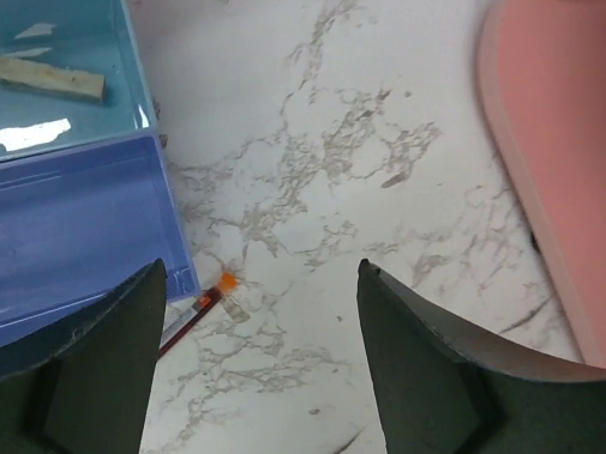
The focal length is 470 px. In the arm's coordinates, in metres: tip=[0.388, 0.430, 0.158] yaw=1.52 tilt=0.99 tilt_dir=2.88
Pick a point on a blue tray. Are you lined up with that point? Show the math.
Blue tray: at (65, 18)
Going straight down, the gripper lands at: (193, 267)
Offset right in the image ≈ -0.070 m
Offset up in the image ≈ 0.124 m
Image right, in the arm's axes = (cos(yaw), sin(yaw)) = (cos(1.52), sin(1.52)) = (0.051, 0.999)
Image up, in the arm's axes = (-sin(yaw), cos(yaw)) = (-0.999, 0.051)
Move = offset right × image right + offset up × image up = -0.070 × (0.051, 0.999) + 0.124 × (-0.999, 0.051) = (-0.127, -0.064) m
Target = tip + move = (0.388, 0.430) + (-0.127, -0.064) = (0.261, 0.366) m
Length of the move = √((-0.127)² + (-0.064)²) = 0.142 m
Lined up (within 0.02 m)? 0.142 ≥ 0.02, so no
